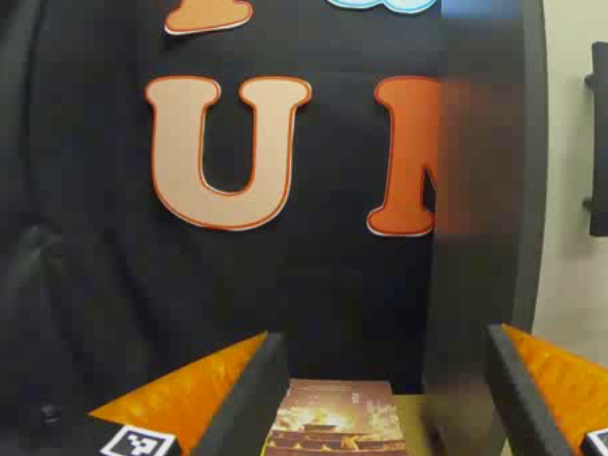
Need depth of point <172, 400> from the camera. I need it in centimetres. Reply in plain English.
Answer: The estimated depth of point <172, 400> from the camera is 11.3 cm.
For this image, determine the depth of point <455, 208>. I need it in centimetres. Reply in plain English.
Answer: Looking through the camera, point <455, 208> is about 46.9 cm away.
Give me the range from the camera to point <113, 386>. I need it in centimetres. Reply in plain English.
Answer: The depth of point <113, 386> is 86.3 cm.
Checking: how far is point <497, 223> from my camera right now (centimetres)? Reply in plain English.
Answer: Measured from the camera, point <497, 223> is 31.8 cm away.
